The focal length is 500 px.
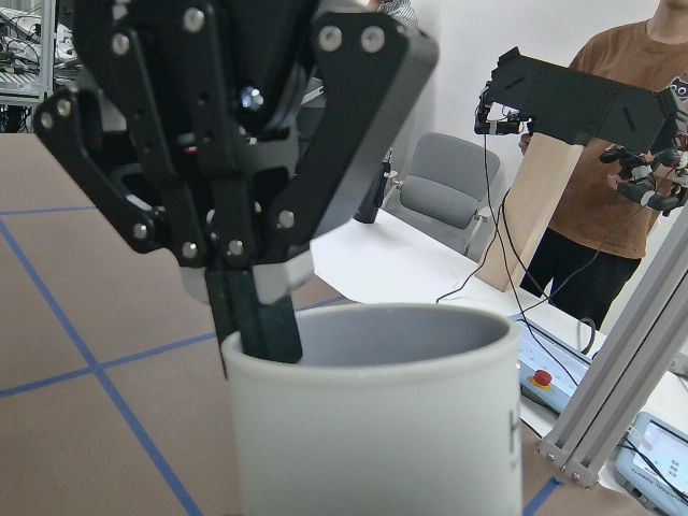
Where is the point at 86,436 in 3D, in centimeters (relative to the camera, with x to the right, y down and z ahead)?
(-24.2, 16.9, 46.4)

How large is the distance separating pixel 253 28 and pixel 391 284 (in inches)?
41.08

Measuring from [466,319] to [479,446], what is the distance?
0.198 feet

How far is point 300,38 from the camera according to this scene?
13.2cm

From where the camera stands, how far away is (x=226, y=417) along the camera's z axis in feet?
1.740

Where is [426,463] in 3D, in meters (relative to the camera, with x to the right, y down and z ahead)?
(0.018, 0.045, 0.108)

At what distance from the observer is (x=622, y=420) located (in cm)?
53.3

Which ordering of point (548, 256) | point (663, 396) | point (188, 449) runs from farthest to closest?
point (548, 256) > point (663, 396) > point (188, 449)

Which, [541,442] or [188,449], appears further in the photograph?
[541,442]

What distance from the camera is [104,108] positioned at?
15.7 centimetres

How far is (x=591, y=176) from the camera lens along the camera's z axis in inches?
57.69

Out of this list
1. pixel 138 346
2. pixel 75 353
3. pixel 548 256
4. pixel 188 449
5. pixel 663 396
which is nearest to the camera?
pixel 188 449

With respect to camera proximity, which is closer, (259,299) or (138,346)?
(259,299)

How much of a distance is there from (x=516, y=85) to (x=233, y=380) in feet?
4.047

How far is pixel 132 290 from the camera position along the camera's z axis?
69.3 centimetres

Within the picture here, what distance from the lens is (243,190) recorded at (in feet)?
0.456

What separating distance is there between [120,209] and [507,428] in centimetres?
12.9

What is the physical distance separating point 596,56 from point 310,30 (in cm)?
170.0

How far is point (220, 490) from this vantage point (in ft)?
1.480

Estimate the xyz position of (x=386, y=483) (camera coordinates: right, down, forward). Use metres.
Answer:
(0.009, 0.049, 0.108)

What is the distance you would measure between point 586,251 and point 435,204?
3.747 ft

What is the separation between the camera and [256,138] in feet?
0.470

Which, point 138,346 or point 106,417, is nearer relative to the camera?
point 106,417
